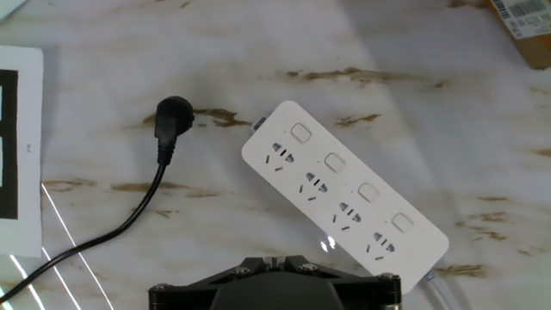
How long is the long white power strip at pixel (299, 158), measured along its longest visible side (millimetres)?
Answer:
206mm
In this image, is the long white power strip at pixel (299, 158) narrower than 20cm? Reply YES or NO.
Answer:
YES
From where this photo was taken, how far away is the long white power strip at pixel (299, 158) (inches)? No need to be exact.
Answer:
14in
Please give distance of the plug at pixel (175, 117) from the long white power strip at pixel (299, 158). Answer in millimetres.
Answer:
118mm
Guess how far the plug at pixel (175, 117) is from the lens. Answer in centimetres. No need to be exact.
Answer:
35cm
